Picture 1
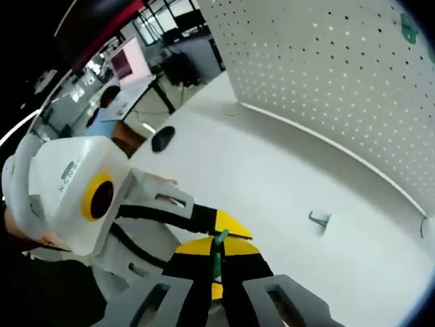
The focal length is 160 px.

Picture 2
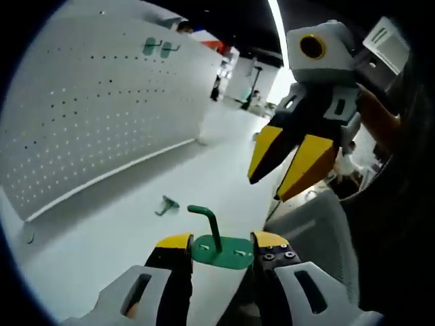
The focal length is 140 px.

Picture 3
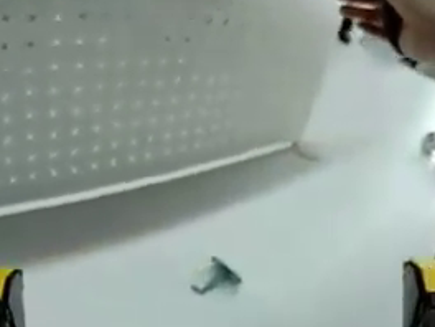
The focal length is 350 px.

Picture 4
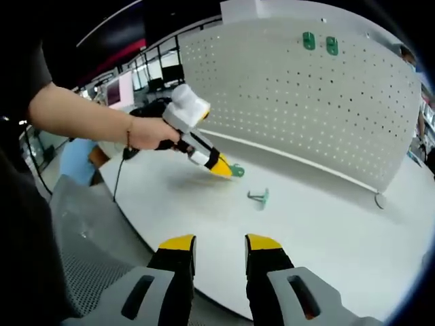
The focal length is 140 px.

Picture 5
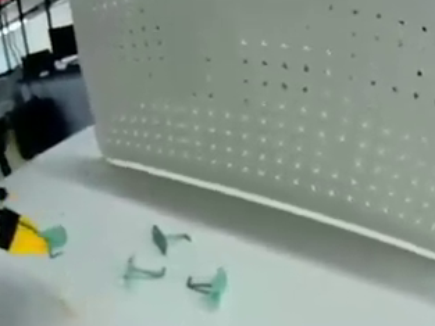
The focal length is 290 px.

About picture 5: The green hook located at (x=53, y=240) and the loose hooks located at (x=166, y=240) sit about 13.8 cm from each other.
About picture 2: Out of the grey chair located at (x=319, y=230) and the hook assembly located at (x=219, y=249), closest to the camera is the hook assembly.
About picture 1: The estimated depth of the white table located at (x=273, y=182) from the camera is 30.5 cm.
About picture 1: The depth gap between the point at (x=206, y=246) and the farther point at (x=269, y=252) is 14.7 cm.
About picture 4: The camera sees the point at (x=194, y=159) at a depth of 26.0 cm.
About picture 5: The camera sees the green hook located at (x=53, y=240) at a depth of 26.9 cm.
